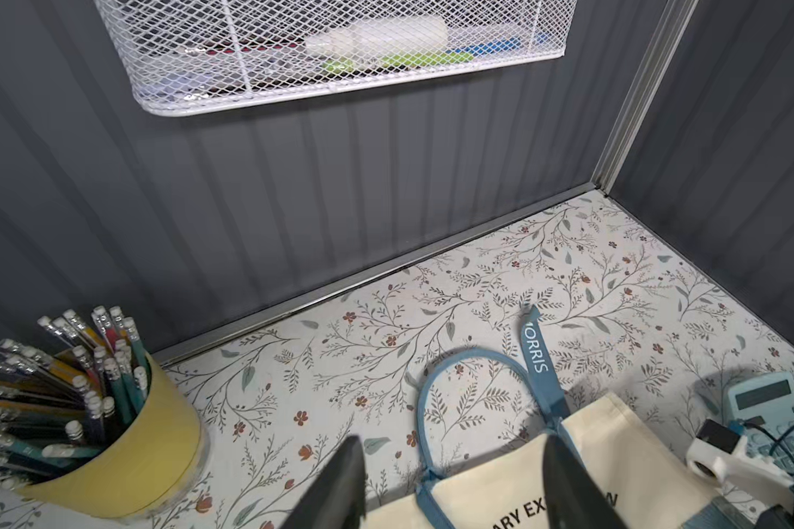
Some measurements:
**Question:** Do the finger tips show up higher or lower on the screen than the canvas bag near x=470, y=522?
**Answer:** Higher.

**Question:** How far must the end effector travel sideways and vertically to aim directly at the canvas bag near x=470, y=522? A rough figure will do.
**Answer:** Right 2 centimetres and down 35 centimetres.

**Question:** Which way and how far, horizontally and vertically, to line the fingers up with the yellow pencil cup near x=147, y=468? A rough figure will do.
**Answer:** Left 27 centimetres and down 22 centimetres.

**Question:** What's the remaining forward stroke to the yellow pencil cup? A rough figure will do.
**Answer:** Approximately 14 centimetres.

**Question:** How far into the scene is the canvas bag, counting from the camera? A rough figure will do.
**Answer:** Approximately 41 centimetres.

